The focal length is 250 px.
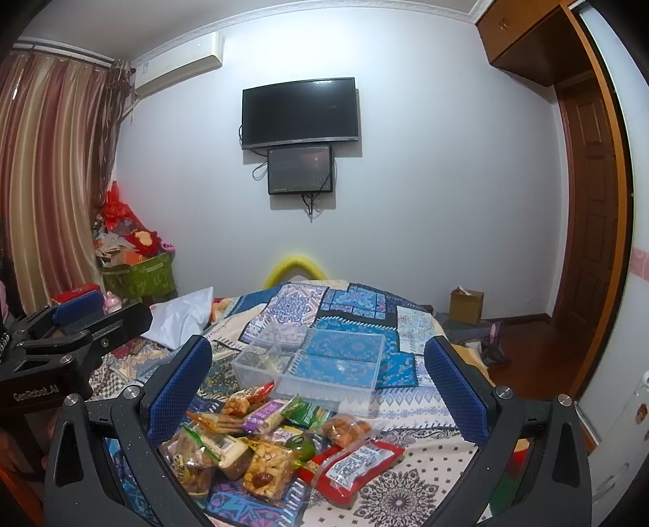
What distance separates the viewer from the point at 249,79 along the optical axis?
1.339 metres

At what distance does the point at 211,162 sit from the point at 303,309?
1342 millimetres

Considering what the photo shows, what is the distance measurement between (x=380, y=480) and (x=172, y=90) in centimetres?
237.8

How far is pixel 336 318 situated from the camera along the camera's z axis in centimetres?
68.1

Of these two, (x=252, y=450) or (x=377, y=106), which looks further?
(x=377, y=106)

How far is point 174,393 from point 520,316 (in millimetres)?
2261

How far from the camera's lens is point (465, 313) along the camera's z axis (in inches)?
50.56

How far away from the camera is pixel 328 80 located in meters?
1.237

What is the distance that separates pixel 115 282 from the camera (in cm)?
128.0

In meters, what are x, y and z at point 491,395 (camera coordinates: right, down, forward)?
(0.058, 0.045, 0.064)

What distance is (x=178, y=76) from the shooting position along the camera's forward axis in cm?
131.0

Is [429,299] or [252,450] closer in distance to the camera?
[252,450]

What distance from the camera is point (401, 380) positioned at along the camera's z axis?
1.410 feet

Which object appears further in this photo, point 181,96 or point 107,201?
point 107,201

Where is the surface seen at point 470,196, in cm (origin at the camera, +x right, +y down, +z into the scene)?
(94.9, -43.4, 140.3)

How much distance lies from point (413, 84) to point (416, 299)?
1.435m

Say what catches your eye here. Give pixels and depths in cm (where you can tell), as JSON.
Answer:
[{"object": "empty clear plastic box", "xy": [317, 370]}, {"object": "red packet", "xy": [357, 463], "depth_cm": 22.7}]

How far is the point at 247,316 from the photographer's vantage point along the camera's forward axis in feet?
2.283
